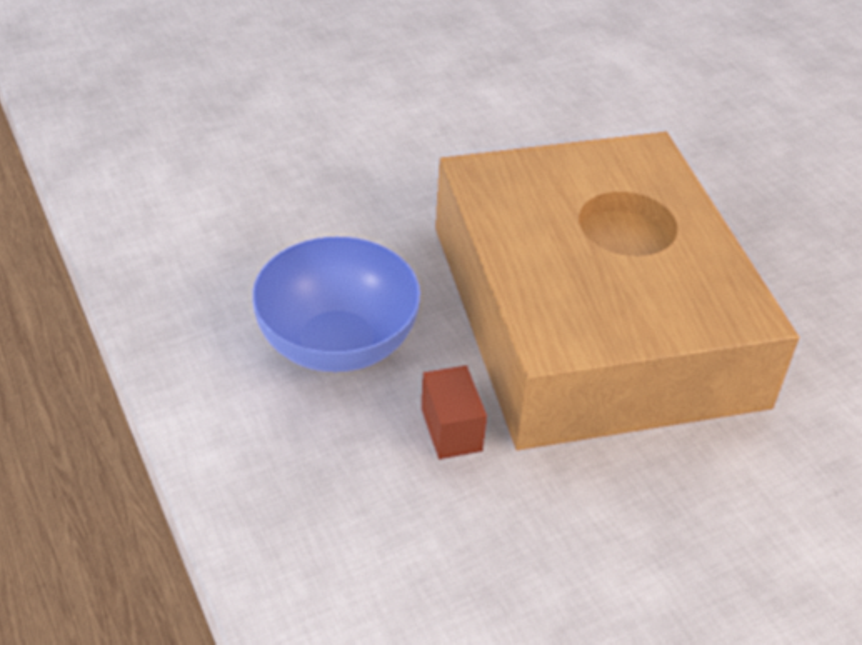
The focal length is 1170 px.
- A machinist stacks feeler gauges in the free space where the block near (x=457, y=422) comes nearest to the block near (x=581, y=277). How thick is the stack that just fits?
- 0.016 metres
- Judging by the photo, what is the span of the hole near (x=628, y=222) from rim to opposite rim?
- 0.052 metres
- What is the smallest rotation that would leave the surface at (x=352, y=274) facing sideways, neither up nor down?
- 38 degrees
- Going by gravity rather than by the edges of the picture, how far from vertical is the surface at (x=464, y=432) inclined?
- 0 degrees
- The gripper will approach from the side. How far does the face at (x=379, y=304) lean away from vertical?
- 51 degrees
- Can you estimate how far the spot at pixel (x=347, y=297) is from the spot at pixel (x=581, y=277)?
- 0.131 metres
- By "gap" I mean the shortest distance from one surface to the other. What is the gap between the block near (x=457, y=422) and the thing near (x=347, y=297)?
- 0.022 metres
